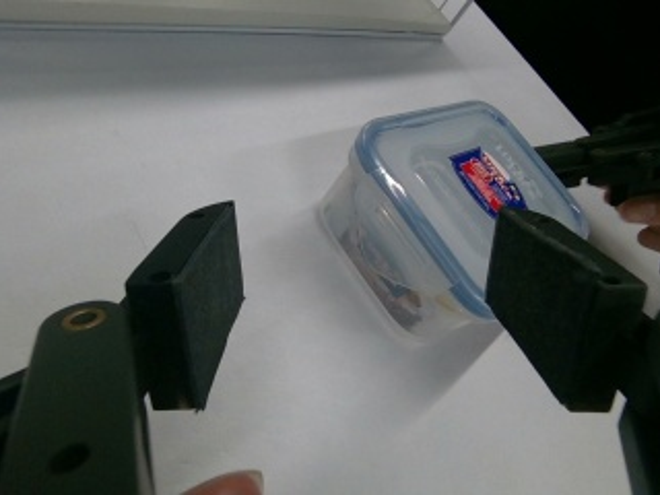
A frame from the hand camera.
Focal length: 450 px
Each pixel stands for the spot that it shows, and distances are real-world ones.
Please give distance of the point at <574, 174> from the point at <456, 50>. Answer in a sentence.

The Euclidean distance from the point at <574, 174> to the point at <456, 50> measures 20.1 cm.

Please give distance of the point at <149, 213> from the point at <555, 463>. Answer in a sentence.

The Euclidean distance from the point at <149, 213> to the point at <555, 463> measures 20.6 cm.

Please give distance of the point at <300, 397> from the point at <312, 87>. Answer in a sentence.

The Euclidean distance from the point at <300, 397> to the point at <312, 87> measures 17.8 cm.

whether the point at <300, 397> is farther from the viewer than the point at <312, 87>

nope

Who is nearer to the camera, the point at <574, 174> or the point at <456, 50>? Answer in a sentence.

Weighing the point at <574, 174> against the point at <456, 50> for camera distance, the nearer is the point at <574, 174>.

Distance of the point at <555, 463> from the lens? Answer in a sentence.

The depth of the point at <555, 463> is 20.2 cm.

